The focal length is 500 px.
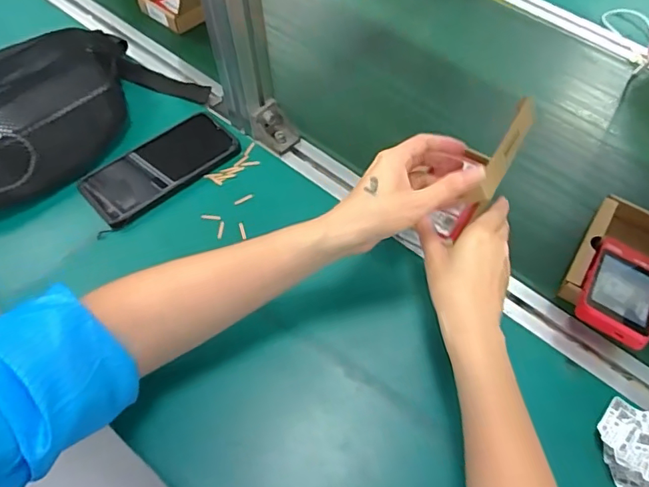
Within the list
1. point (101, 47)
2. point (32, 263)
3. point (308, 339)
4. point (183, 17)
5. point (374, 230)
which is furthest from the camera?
point (183, 17)

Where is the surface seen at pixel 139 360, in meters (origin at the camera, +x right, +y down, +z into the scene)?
(-0.141, 0.090, 0.399)

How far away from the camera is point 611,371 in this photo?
1.469 ft

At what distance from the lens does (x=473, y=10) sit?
763mm

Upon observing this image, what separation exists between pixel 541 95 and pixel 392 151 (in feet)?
1.122

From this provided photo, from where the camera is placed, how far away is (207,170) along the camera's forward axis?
0.568m

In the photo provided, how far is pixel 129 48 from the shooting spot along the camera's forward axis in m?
0.682

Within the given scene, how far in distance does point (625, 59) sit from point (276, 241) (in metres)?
0.600

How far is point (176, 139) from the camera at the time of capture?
73.2 centimetres

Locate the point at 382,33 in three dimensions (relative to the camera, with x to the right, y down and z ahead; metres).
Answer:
(0.086, -0.307, 0.728)

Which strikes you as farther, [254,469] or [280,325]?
[280,325]

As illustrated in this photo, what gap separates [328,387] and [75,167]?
0.360 m

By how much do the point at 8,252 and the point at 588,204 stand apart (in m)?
0.637

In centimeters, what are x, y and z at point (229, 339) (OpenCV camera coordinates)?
(-8.5, 8.7, 46.5)

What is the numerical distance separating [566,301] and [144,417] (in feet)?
1.295

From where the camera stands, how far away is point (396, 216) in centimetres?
38.2

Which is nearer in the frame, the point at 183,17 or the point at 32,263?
the point at 32,263

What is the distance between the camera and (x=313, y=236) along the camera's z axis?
1.273 feet

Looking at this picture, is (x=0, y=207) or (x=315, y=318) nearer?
(x=315, y=318)

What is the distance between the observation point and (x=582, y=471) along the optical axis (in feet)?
1.341

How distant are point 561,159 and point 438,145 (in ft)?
0.844

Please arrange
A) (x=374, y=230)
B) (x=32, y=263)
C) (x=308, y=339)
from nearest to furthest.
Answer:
(x=374, y=230) → (x=308, y=339) → (x=32, y=263)

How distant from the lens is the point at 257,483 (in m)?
0.406
